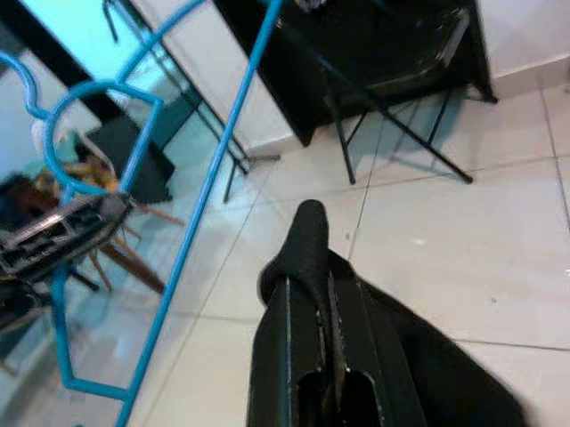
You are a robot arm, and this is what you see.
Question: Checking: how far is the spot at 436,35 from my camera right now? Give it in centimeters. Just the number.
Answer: 103.1

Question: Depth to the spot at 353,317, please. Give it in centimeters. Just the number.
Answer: 7.5

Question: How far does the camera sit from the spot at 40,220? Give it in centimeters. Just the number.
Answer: 18.6

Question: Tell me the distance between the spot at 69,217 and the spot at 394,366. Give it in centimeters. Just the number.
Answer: 18.0

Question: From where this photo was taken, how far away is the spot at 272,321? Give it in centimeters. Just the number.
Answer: 7.6

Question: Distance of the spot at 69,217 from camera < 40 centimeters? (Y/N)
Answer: Y

